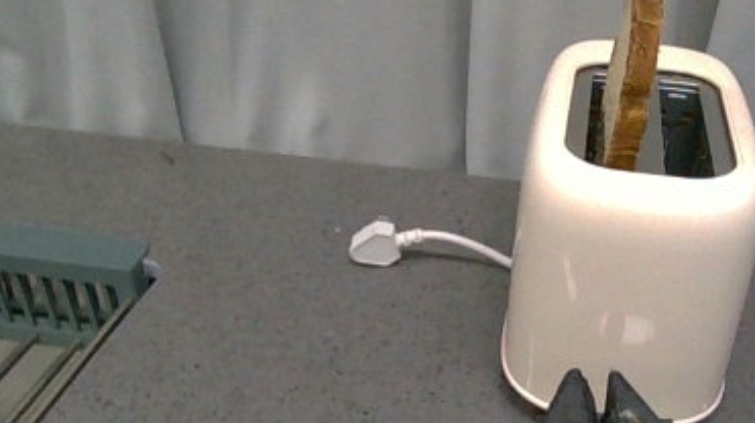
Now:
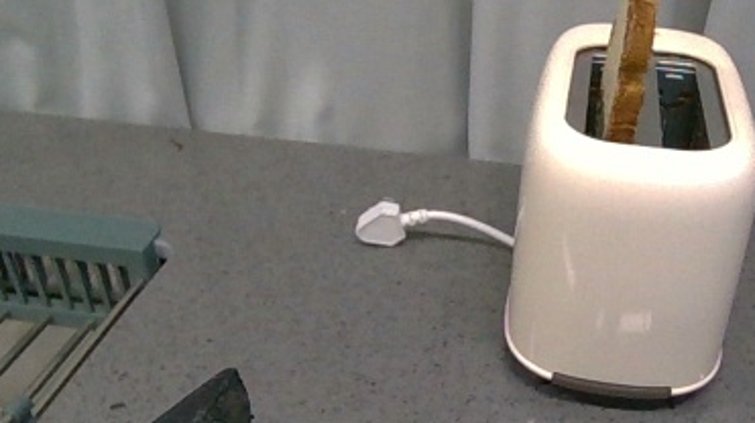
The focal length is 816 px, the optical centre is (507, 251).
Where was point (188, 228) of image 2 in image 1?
[178, 246]
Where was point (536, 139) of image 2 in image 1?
[534, 164]
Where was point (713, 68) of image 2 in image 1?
[717, 88]
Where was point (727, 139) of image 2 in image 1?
[732, 165]
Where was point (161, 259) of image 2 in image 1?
[150, 279]
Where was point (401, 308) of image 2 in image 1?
[395, 331]
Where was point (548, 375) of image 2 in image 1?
[545, 405]
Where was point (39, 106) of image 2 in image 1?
[28, 118]
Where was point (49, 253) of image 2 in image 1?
[35, 271]
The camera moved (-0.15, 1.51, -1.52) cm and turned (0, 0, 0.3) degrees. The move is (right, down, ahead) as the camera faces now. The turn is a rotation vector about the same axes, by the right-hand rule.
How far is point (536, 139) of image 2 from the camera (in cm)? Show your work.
Same point in image 1: (534, 164)
Lens distortion: small
Corrected for the turn = (534, 164) rotated by (0, 0, -0.3) degrees = (534, 164)
Shift in y = 164 - 139 = 25 px
Pixels from centre = 164 - 251 = -87 px
Depth = (focal length * move down - pixels from centre * move ahead) / shift = (816 * 1.51 - (-87) * (-1.52)) / 25 = (1232.16 - 132.24) / 25 = 1099.92 / 25 = 44.0 cm
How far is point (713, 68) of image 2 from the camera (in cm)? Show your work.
Same point in image 1: (717, 88)
Lens distortion: small
Corrected for the turn = (717, 88) rotated by (0, 0, -0.3) degrees = (716, 87)
Shift in y = 87 - 68 = 19 px
Pixels from centre = 87 - 251 = -164 px
Depth = (focal length * move down - pixels from centre * move ahead) / shift = (816 * 1.51 - (-164) * (-1.52)) / 19 = (1232.16 - 249.28) / 19 = 982.88 / 19 = 51.7 cm
